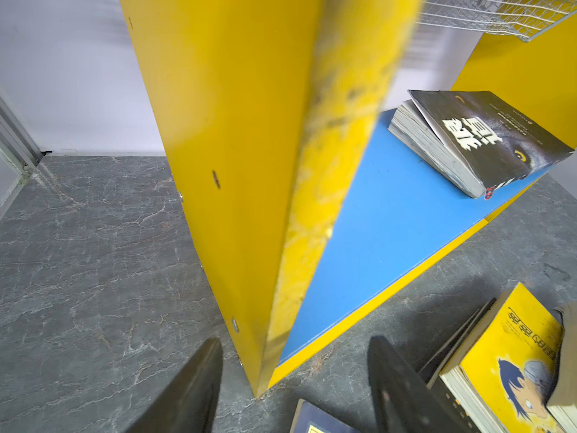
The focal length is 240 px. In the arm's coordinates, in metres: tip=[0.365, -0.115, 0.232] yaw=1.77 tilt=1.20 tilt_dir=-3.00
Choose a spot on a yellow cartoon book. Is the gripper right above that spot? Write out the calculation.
Yellow cartoon book: at (497, 375)
Where the gripper would land: (260, 414)
Gap right in the image ≈ 0.234 m
Gap up in the image ≈ 0.022 m
Image right, in the arm's axes = (cos(yaw), sin(yaw)) = (cos(1.77), sin(1.77)) = (-0.198, 0.980)
Image up, in the arm's axes = (-sin(yaw), cos(yaw)) = (-0.980, -0.198)
Move = gap right × image right + gap up × image up = 0.234 × (-0.198, 0.980) + 0.022 × (-0.980, -0.198) = (-0.068, 0.225) m
Target = tip + move = (0.365, -0.115) + (-0.068, 0.225) = (0.297, 0.110) m
Distance to move = √((-0.068)² + 0.225²) = 0.235 m
Lined up (within 0.02 m)? 0.235 ≥ 0.02, so no
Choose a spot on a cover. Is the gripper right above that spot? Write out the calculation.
Cover: at (506, 148)
Where the gripper would land: (260, 414)
Gap right in the image ≈ 0.257 m
Gap up in the image ≈ 0.208 m
Image right, in the arm's axes = (cos(yaw), sin(yaw)) = (cos(1.77), sin(1.77)) = (-0.198, 0.980)
Image up, in the arm's axes = (-sin(yaw), cos(yaw)) = (-0.980, -0.198)
Move = gap right × image right + gap up × image up = 0.257 × (-0.198, 0.980) + 0.208 × (-0.980, -0.198) = (-0.255, 0.211) m
Target = tip + move = (0.365, -0.115) + (-0.255, 0.211) = (0.110, 0.096) m
Distance to move = √((-0.255)² + 0.211²) = 0.331 m
Lined up (within 0.02 m)? 0.331 ≥ 0.02, so no
